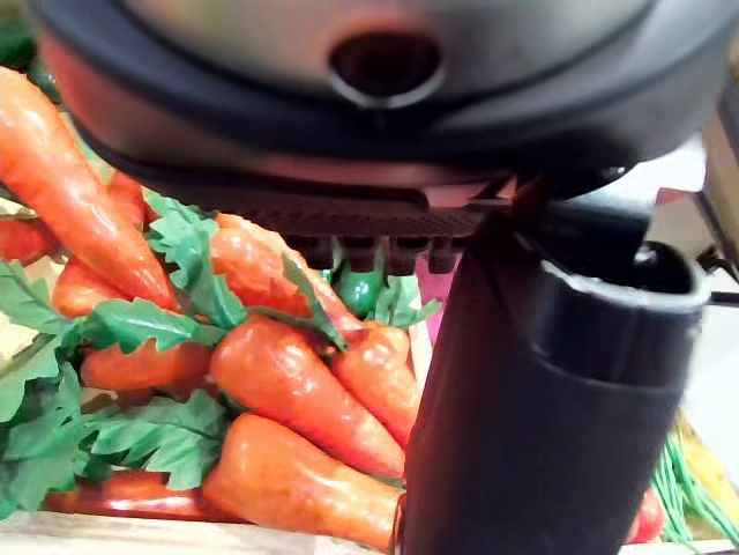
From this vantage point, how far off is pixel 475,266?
6.5 cm
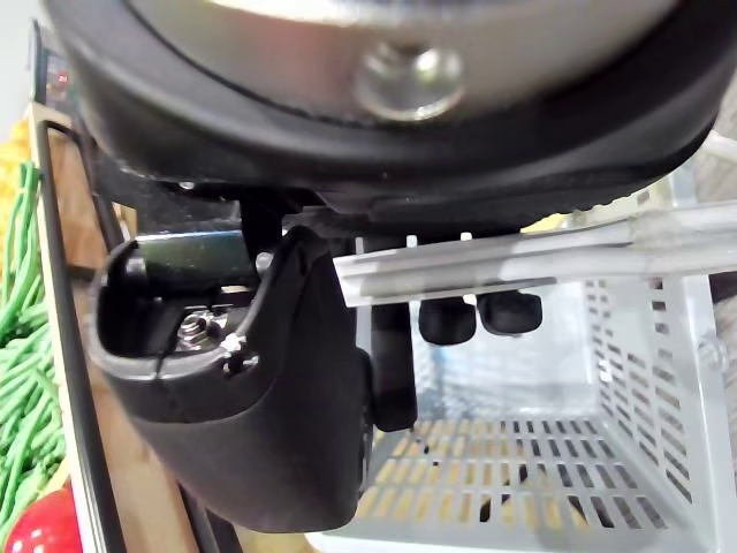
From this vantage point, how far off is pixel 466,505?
23.4 cm
